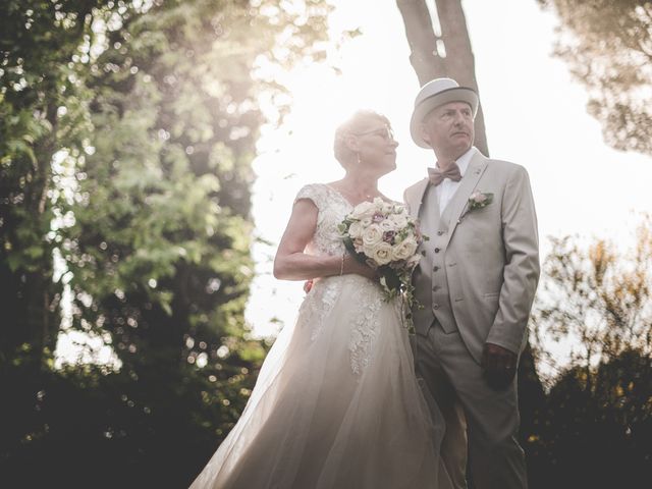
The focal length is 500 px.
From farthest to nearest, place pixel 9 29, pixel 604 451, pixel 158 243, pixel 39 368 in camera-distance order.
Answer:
pixel 158 243
pixel 39 368
pixel 9 29
pixel 604 451

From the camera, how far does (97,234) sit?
11.7m

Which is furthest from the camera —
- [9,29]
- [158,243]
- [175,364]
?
[158,243]

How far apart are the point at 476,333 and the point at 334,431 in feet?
3.10

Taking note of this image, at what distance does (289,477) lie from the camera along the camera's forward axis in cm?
250

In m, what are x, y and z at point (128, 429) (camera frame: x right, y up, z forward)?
(-2.29, -2.15, 5.87)

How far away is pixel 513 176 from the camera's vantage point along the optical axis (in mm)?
2973

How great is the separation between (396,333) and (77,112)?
554 centimetres

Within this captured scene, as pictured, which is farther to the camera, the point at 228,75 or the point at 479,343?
the point at 228,75

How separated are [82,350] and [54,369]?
0.47m

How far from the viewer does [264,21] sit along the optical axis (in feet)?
21.7

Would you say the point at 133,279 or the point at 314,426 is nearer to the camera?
the point at 314,426

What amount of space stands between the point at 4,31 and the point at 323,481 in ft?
17.9

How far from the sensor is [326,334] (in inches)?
118

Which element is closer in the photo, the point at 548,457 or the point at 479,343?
the point at 479,343

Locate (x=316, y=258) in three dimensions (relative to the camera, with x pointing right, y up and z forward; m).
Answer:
(-0.06, -0.09, 3.16)

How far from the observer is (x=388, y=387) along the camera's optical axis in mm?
2832

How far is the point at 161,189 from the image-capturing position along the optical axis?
460 inches

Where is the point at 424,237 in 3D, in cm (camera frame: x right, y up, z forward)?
(59, 4, 305)

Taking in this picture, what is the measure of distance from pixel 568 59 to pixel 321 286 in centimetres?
540

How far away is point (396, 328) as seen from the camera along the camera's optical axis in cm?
307

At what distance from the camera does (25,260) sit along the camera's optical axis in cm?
705

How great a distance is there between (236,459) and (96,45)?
7549 millimetres
